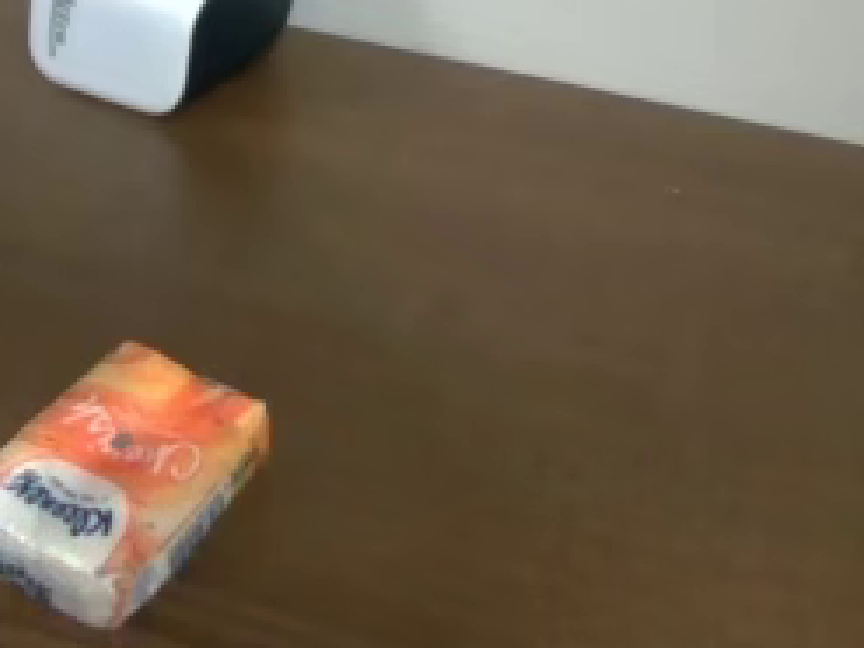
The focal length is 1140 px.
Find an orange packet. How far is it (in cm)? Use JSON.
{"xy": [92, 502], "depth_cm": 29.2}
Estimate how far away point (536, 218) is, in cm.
50.8
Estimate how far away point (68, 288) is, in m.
0.413
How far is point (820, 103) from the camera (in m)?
0.621
